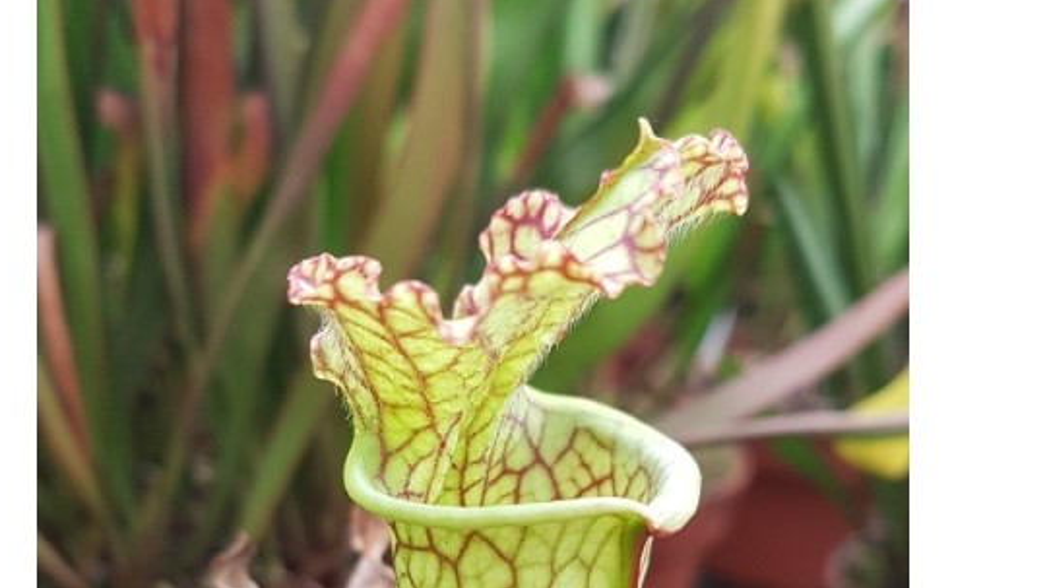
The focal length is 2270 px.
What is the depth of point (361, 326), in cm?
36.7
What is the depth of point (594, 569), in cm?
37.3
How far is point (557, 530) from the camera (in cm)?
37.1
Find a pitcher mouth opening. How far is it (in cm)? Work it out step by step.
Pixel: (561, 509)
Edges: (348, 490), (697, 470)
Apparent size = √((697 - 348)² + (490 - 470)²) = 350 px
Actual size ≈ 5.7 cm
Distance from the camera = focal length · actual size / apparent size = 2270 · 5.7 / 350 = 37.0 cm
